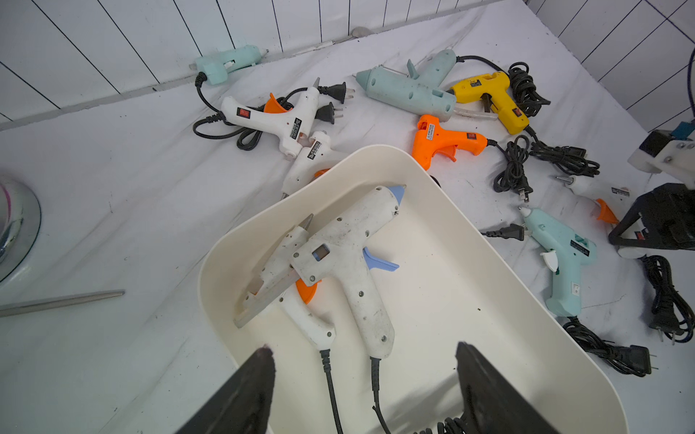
Relative to the gripper, the large teal gun located at (570, 249) is on the right.
For the fingers to line up with the orange gun located at (435, 140), the hand should shift 4.5 inches to the right.
Measured along the approach axis, the fingertips are short of the large teal gun located at (570, 249) by 8.1 inches.
Moving straight along its axis, the tool tip reaches the level of the orange gun located at (435, 140) after 11.9 inches.
